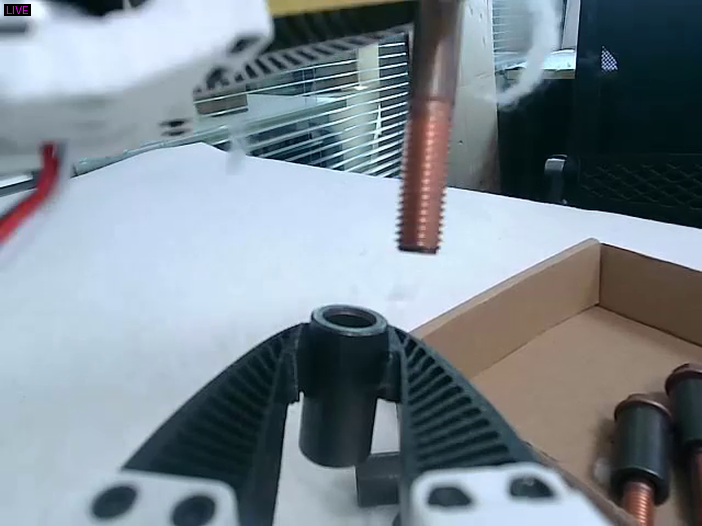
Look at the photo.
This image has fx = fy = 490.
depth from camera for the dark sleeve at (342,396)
120 millimeters

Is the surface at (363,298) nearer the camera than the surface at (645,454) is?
no

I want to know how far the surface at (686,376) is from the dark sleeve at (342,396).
170 millimeters

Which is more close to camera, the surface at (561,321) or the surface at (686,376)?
the surface at (686,376)

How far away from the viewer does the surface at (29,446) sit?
235 millimeters

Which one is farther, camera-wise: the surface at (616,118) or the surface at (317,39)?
the surface at (616,118)

